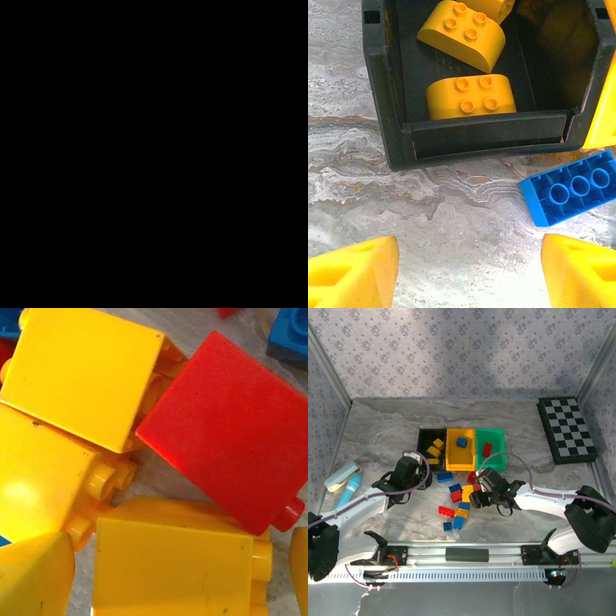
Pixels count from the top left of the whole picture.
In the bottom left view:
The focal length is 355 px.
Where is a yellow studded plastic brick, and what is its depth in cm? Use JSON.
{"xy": [172, 585], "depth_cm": 7.5}
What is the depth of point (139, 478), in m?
0.118
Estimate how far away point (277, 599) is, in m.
0.108
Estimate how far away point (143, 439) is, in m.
0.085
